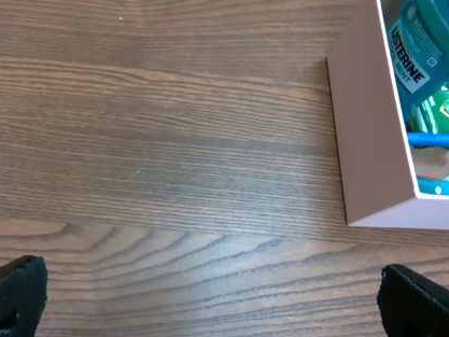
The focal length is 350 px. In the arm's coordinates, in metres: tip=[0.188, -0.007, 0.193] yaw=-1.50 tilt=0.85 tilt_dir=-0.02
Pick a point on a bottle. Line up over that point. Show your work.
Bottle: at (436, 38)
Going straight down, the gripper lands at: (184, 290)
Gap right in the image ≈ 0.167 m
Gap up in the image ≈ 0.163 m
Image right, in the arm's axes = (cos(yaw), sin(yaw)) = (cos(-1.50), sin(-1.50)) = (0.071, -0.997)
Image up, in the arm's axes = (-sin(yaw), cos(yaw)) = (0.997, 0.071)
Move = gap right × image right + gap up × image up = 0.167 × (0.071, -0.997) + 0.163 × (0.997, 0.071) = (0.174, -0.155) m
Target = tip + move = (0.188, -0.007) + (0.174, -0.155) = (0.362, -0.162) m
Distance to move = √(0.174² + (-0.155)²) = 0.233 m
Lined up to begin with (within 0.02 m)? 0.233 ≥ 0.02, so no
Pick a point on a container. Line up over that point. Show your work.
Container: at (372, 152)
Going straight down, the gripper lands at: (184, 290)
Gap right in the image ≈ 0.143 m
Gap up in the image ≈ 0.101 m
Image right, in the arm's axes = (cos(yaw), sin(yaw)) = (cos(-1.50), sin(-1.50)) = (0.071, -0.997)
Image up, in the arm's axes = (-sin(yaw), cos(yaw)) = (0.997, 0.071)
Move = gap right × image right + gap up × image up = 0.143 × (0.071, -0.997) + 0.101 × (0.997, 0.071) = (0.111, -0.135) m
Target = tip + move = (0.188, -0.007) + (0.111, -0.135) = (0.299, -0.142) m
Distance to move = √(0.111² + (-0.135)²) = 0.175 m
Lined up to begin with (within 0.02 m)? 0.175 ≥ 0.02, so no
